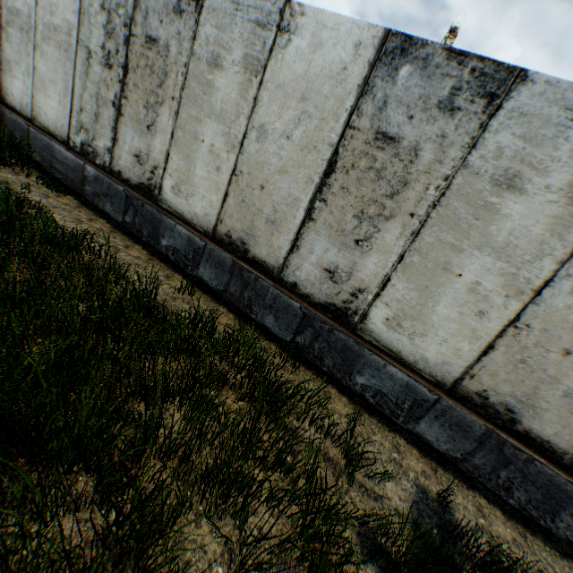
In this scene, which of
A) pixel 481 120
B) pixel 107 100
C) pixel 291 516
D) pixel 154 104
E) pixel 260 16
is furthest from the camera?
pixel 107 100

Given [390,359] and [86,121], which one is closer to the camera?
[390,359]

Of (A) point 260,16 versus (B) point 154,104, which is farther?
(B) point 154,104

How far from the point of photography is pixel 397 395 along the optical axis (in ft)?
11.5

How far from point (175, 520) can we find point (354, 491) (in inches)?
64.5

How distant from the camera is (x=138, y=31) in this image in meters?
4.13

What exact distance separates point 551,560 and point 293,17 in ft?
21.0

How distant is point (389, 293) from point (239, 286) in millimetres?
2083

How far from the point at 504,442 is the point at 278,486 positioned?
258 cm

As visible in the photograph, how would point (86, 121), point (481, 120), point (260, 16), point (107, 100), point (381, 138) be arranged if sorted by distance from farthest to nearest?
point (86, 121)
point (107, 100)
point (260, 16)
point (381, 138)
point (481, 120)

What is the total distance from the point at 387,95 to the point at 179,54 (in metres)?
2.94

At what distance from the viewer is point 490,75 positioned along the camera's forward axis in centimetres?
254

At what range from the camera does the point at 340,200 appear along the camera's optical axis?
132 inches

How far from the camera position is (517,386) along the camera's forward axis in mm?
2938

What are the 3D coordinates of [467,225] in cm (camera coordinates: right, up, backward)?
(180, 61, -285)

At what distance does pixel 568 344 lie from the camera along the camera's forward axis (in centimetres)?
268

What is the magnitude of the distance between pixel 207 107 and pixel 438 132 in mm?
2929

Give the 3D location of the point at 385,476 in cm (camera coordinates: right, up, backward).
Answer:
(97, -187, -282)

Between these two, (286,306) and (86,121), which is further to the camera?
(86,121)

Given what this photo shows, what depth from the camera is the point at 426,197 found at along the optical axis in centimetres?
295

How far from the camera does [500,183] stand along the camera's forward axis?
8.75 feet

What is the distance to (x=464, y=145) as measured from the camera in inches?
107

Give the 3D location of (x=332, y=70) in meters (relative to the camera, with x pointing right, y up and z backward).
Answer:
(0.50, 2.34, -3.10)
